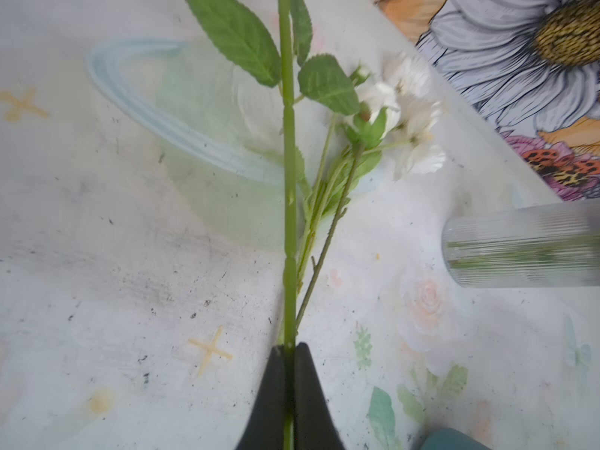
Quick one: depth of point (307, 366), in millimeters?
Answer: 81 mm
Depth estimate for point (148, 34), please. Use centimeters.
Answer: 18.7 cm
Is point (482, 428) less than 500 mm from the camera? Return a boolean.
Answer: true
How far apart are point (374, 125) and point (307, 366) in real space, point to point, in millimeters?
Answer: 200 mm
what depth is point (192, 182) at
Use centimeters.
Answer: 18.7 cm
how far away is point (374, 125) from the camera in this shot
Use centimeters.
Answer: 22.4 cm
